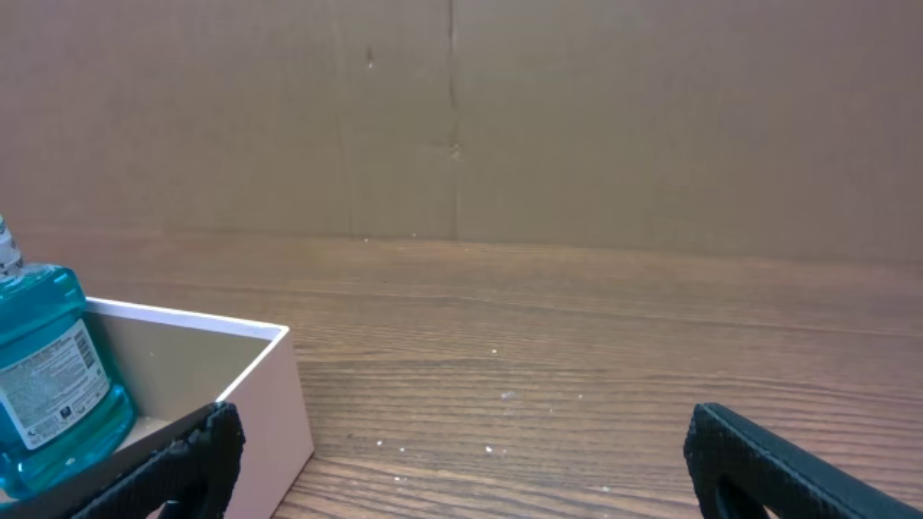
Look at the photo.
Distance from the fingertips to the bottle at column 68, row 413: 31.3 cm.
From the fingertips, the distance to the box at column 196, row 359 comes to 27.9 cm.
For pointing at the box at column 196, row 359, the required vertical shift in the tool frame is down.
